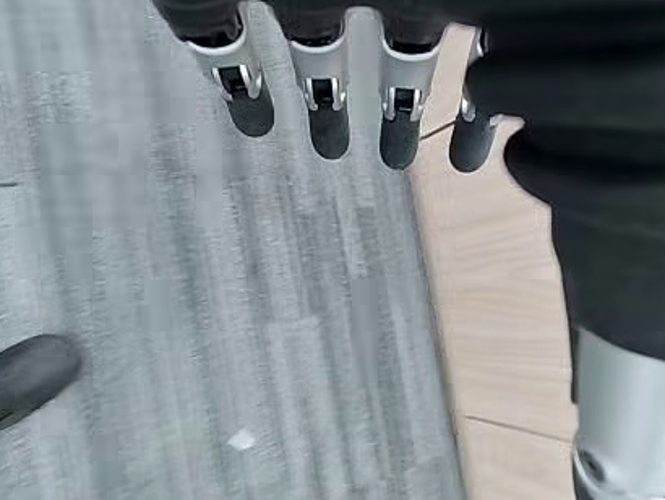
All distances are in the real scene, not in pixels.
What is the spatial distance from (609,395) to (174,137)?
611 mm

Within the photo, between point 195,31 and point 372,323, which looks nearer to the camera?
point 195,31

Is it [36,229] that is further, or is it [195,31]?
[36,229]

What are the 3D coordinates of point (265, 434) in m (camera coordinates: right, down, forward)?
(-0.083, 0.229, 0.622)

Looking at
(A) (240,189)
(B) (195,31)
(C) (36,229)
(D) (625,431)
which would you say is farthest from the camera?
(A) (240,189)

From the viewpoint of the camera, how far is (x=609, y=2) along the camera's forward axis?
0.048 meters

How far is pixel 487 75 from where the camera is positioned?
0.208ft

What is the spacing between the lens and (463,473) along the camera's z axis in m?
0.746

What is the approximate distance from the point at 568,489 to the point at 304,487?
0.329m

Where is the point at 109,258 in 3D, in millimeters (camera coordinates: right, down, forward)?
(-242, 11, 572)

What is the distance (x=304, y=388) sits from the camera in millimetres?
650

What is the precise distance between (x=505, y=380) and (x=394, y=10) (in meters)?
0.670

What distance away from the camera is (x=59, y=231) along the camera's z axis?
1.821 ft

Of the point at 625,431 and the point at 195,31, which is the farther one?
the point at 195,31

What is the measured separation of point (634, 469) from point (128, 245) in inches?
22.75

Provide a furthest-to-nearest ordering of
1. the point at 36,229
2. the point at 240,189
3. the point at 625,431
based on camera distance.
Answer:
the point at 240,189, the point at 36,229, the point at 625,431

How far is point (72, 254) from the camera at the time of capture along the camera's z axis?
1.829ft

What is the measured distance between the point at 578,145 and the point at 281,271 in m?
0.607

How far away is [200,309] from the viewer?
60.7 centimetres

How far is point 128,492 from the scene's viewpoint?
1.802 ft

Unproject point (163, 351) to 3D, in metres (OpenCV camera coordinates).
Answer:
(-0.191, 0.116, 0.583)

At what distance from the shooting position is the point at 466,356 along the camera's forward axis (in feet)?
2.411

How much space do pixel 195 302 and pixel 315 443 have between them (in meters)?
0.239
